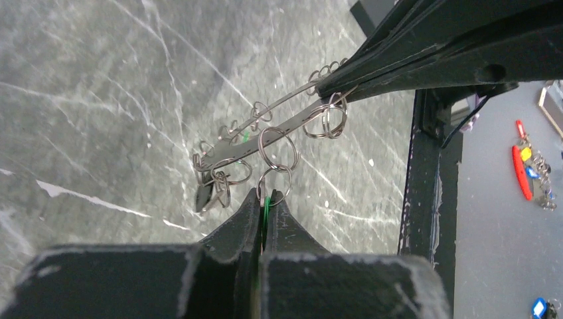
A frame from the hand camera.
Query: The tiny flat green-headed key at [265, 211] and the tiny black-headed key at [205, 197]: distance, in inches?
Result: About 8.7 inches apart.
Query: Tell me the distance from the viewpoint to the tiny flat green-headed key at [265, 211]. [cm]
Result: About 10.8 centimetres from the camera.
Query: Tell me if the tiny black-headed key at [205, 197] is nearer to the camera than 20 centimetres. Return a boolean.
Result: false
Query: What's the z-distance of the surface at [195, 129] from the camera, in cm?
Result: Estimated at 32.8 centimetres.
